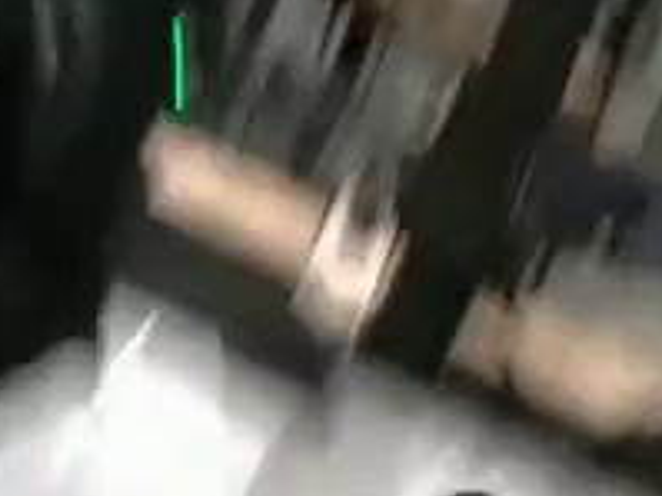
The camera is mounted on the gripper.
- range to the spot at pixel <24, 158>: 9 inches
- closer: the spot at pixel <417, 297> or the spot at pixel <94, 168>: The spot at pixel <94, 168>
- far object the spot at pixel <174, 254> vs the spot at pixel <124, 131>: The spot at pixel <174, 254>
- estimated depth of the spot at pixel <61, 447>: 22 inches
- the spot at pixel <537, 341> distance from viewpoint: 32 inches
